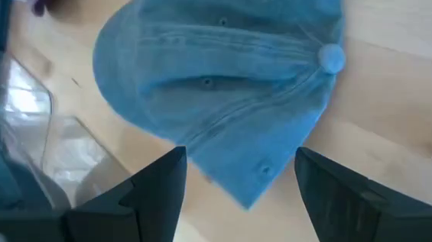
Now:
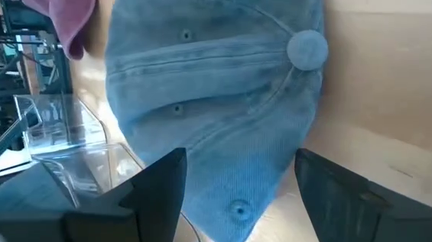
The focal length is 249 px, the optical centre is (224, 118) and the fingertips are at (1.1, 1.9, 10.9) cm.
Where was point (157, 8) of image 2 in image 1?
out of view
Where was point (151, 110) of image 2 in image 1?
[186, 77]
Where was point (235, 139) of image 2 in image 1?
[263, 113]
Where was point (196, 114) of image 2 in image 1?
[227, 89]
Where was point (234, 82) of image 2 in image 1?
[269, 69]
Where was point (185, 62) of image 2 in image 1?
[230, 43]
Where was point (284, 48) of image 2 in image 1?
[315, 53]
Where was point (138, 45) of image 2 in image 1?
[176, 18]
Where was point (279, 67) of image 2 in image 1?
[308, 66]
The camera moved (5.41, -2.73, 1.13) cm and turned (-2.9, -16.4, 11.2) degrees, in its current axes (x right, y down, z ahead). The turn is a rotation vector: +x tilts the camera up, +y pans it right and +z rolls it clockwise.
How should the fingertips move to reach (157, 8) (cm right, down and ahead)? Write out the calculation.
Same point in image 1: out of view, so can't triangulate
Estimated depth ~ 13.9 cm
Right of the camera = (x - centre x) * depth / focal length = (157 - 224) * 13.9 / 249 = -3.7 cm
Down from the camera = (y - centre y) * depth / focal length = (8 - 118) * 13.9 / 249 = -6.1 cm
Offset = (right, down, depth) - fingertips = (-3.7, -6.1, 13.9) - (1.1, 1.9, 10.9) = (-4.8, -8.0, 3.0) cm
Between the fingers? no
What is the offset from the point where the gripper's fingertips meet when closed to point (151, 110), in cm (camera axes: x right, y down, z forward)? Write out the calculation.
Same point in image 1: (186, 77)
Lens distortion: small
Without the rotation = (186, 77) rotated by (2.9, 16.4, -11.2) degrees = (249, 65)
Disparity in x = 249 - 151 = 98 px
Pixels from centre = 249 - 224 = 25 px
Depth = (focal length * move right - pixels from centre * move ahead) / disparity = (249 * 5.41 - 25 * 1.13) / 98 = (1347.09 - 28.25) / 98 = 1318.84 / 98 = 13.5 cm
Right of the camera = (x - centre x) * depth / focal length = (151 - 224) * 13.5 / 249 = -4.0 cm
Down from the camera = (y - centre y) * depth / focal length = (110 - 118) * 13.5 / 249 = -0.4 cm
Offset = (right, down, depth) - fingertips = (-4.0, -0.4, 13.5) - (1.1, 1.9, 10.9) = (-5.1, -2.3, 2.6) cm
Between the fingers? no
